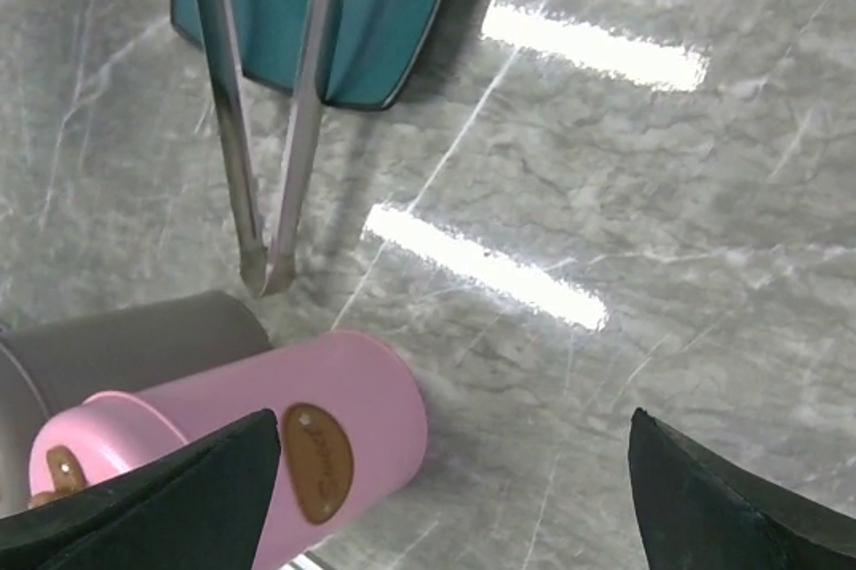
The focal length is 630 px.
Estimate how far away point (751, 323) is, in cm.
26.3
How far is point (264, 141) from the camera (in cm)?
37.7
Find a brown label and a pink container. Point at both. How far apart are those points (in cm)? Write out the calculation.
Brown label: at (317, 444), depth ≈ 28.8 cm
Pink container: at (344, 399), depth ≈ 31.5 cm
Difference across the image ≈ 2.0 cm
Depth difference = 31.5 - 28.8 = 2.7 cm
Distance = √(difference across the image² + depth difference²) = √(2.0² + 2.7²) = 3.4 cm
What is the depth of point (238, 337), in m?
0.397
